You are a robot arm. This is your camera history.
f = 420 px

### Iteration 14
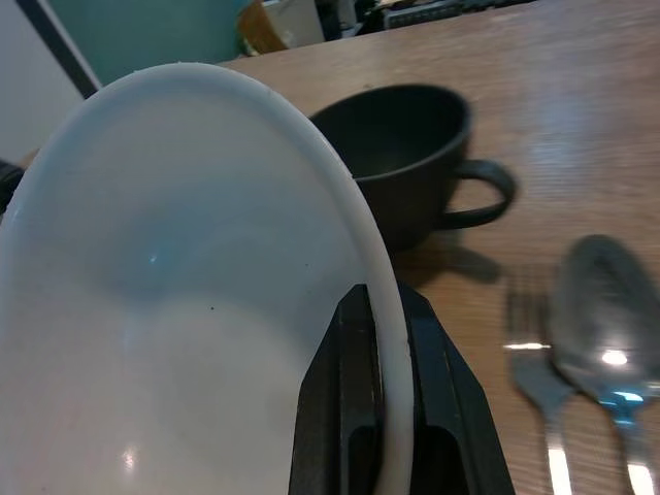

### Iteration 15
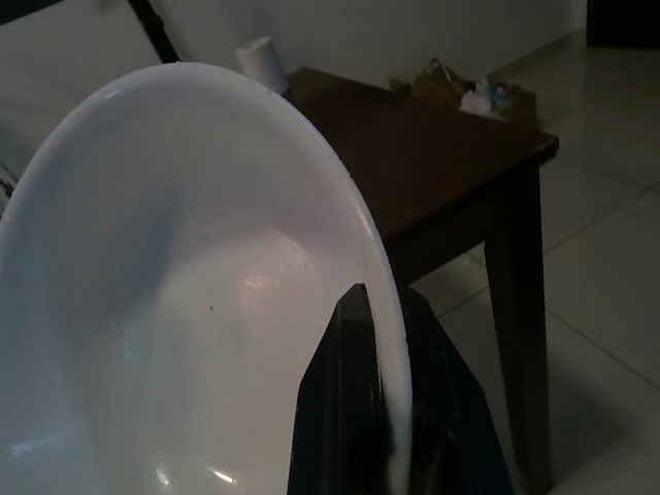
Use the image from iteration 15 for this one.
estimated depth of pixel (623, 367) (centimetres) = 85
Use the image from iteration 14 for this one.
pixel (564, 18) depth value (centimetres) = 42
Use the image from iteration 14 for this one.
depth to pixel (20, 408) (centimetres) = 13
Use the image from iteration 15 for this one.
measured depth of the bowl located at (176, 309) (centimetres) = 14
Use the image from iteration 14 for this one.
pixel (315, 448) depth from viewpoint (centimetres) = 6
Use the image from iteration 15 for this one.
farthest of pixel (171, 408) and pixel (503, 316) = pixel (503, 316)
